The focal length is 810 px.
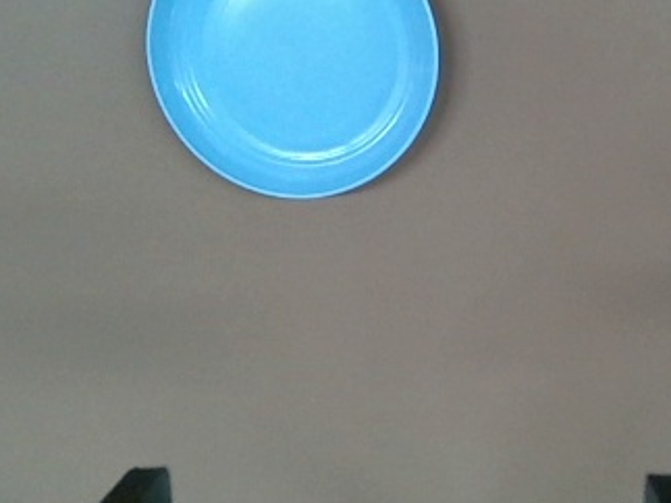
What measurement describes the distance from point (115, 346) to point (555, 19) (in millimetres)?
424

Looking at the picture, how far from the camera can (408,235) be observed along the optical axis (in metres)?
0.603

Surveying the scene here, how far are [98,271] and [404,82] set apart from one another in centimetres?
28.2

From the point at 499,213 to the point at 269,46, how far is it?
20.3 centimetres

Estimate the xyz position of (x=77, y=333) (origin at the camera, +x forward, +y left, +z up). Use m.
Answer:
(0.681, 0.200, -0.064)

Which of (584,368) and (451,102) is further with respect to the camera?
(584,368)

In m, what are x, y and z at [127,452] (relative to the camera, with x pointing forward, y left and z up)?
(0.710, 0.167, -0.164)

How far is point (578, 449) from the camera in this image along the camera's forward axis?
2.089 feet

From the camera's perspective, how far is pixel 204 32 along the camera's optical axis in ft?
1.875

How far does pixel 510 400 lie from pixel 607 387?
7.8cm

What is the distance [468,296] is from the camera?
0.610 metres

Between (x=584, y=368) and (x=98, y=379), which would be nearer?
(x=584, y=368)

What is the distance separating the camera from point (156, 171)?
0.623m

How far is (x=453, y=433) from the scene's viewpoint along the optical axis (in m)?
0.651

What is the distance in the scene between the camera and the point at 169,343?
669 millimetres

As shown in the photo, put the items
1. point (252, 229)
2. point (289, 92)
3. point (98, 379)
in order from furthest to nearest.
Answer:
point (98, 379)
point (252, 229)
point (289, 92)

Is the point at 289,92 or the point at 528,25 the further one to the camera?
the point at 289,92

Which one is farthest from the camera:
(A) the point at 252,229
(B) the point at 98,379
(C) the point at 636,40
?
(B) the point at 98,379

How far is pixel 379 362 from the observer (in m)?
0.642

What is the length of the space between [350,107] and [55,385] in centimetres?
33.9

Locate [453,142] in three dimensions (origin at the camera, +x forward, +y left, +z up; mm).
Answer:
(573, -86, 79)

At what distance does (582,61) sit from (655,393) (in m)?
0.268

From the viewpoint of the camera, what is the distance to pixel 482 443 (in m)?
0.650
